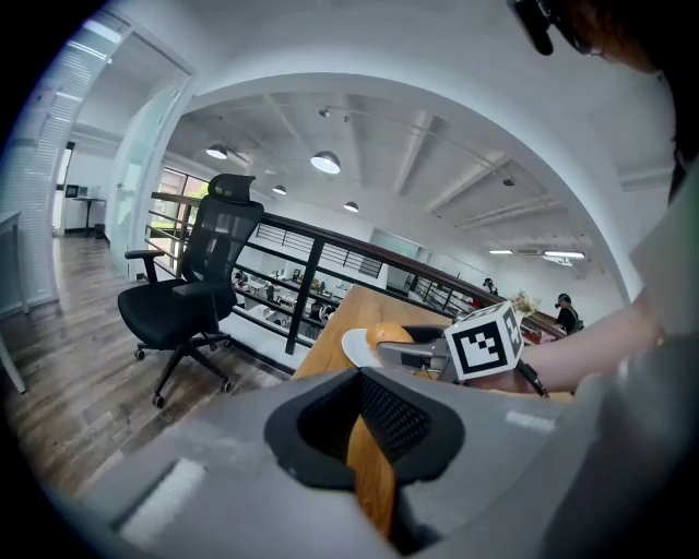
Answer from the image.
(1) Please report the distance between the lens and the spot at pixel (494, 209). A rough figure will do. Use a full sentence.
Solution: The spot at pixel (494, 209) is at a depth of 3.5 meters.
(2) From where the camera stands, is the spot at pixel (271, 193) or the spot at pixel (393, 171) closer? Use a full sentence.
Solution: Of the spot at pixel (271, 193) and the spot at pixel (393, 171), the one in front from the camera's view is the spot at pixel (393, 171).
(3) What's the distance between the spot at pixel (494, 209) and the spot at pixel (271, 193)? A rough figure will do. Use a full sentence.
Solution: In the real scene, the spot at pixel (494, 209) and the spot at pixel (271, 193) are separated by 7.4 meters, point to point.
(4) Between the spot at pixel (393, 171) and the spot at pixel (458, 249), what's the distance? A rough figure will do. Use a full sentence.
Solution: Measured in 3D, the distance from the spot at pixel (393, 171) to the spot at pixel (458, 249) is 3.7 meters.
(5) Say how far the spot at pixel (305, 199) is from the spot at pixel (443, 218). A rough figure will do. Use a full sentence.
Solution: The estimated distance from the spot at pixel (443, 218) to the spot at pixel (305, 199) is 5.2 meters.
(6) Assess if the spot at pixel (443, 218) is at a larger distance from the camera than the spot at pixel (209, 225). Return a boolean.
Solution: true
